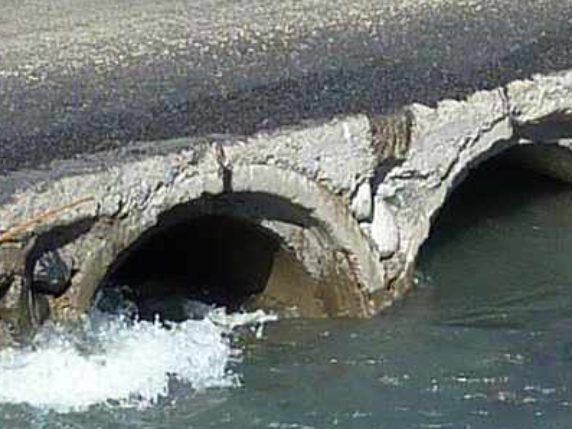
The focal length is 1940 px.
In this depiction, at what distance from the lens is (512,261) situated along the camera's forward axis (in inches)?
594

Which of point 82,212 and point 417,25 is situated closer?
point 82,212

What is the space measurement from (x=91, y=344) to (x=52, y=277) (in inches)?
26.5

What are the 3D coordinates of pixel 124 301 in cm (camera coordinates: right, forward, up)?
(-117, 1419, -63)

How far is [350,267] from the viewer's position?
13.8m

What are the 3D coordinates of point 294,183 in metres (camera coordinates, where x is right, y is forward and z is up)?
(0.06, 13.19, 0.21)

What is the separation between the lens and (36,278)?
12.4 m

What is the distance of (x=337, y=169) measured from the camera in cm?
1349

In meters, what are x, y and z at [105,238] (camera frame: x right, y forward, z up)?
(-1.15, 12.56, -0.15)

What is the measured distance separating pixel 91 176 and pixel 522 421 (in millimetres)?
3113

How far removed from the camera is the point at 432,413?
12.2m

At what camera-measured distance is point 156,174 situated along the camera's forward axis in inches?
495

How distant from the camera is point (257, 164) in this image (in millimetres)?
12992

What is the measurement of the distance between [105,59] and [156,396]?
3005 mm

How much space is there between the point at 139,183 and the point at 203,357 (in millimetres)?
1378

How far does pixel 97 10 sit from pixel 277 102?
265 centimetres

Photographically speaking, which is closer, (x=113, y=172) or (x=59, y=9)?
(x=113, y=172)

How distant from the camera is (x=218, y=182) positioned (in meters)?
12.8

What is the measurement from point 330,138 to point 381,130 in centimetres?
45

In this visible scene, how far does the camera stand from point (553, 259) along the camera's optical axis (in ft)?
49.6
